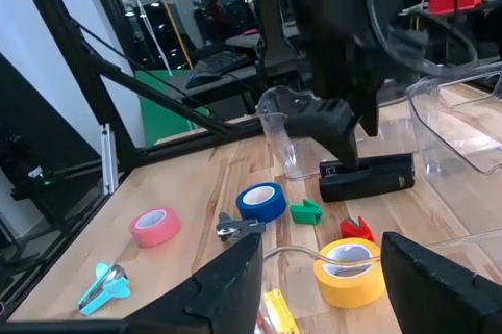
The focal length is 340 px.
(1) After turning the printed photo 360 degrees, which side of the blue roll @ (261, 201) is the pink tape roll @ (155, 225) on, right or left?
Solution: left
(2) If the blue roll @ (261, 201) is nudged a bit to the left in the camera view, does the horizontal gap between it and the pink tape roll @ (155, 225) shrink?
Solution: yes
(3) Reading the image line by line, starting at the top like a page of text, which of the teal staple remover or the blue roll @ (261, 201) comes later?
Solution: the teal staple remover
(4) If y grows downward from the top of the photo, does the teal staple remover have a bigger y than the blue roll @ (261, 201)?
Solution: yes
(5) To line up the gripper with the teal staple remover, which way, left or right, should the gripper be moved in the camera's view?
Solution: left
